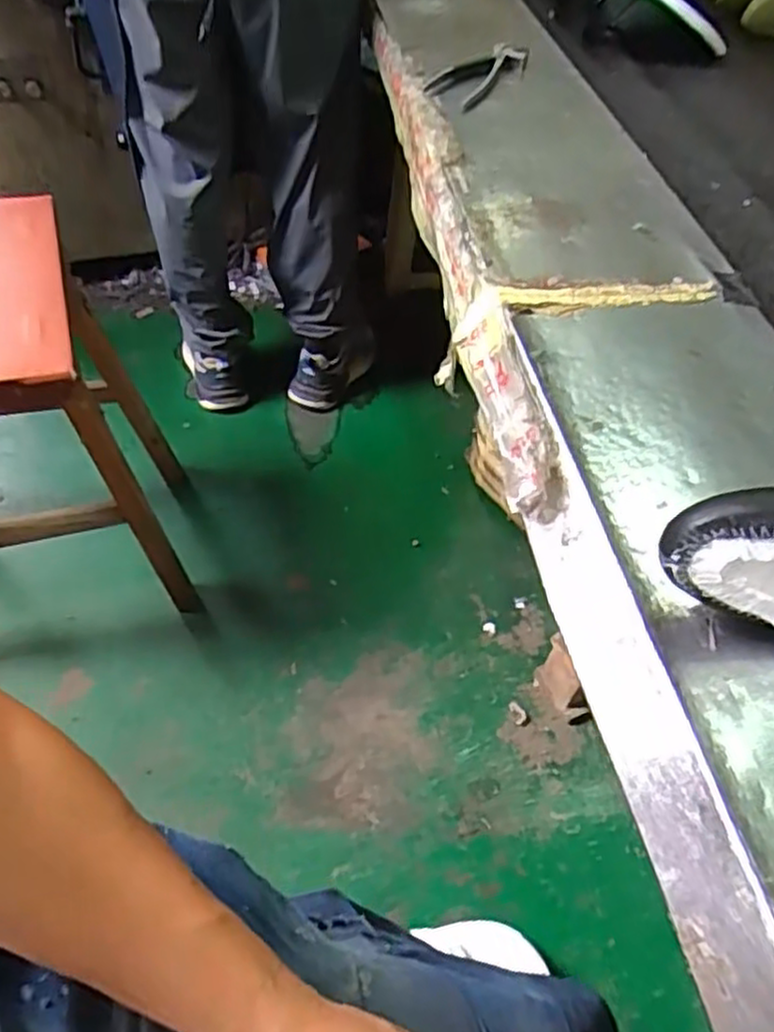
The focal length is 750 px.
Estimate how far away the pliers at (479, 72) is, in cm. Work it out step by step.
Edges: (423, 90), (528, 50)
Physical size across the view ≈ 13.6 cm
Apparent size = sqrt((528 - 423)^2 + (90 - 50)^2) = 112 px
Distance = focal length * physical size / apparent size = 750 * 13.6 / 112 = 91.1 cm
